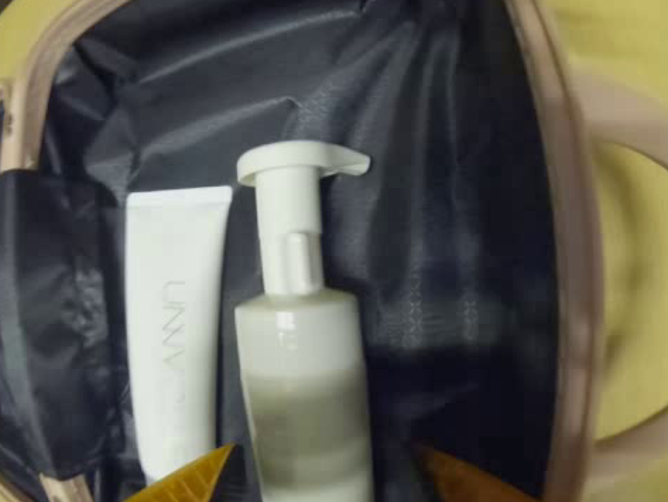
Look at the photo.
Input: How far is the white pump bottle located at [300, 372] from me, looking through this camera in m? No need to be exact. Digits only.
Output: 0.13
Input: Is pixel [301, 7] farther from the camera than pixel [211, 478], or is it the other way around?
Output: pixel [301, 7]
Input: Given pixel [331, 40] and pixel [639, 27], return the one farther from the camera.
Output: pixel [331, 40]
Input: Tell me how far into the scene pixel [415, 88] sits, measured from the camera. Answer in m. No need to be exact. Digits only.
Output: 0.16
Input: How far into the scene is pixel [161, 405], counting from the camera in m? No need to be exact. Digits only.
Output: 0.17
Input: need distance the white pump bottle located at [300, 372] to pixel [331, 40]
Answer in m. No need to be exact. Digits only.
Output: 0.15
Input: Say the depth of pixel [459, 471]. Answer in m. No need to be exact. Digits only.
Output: 0.11
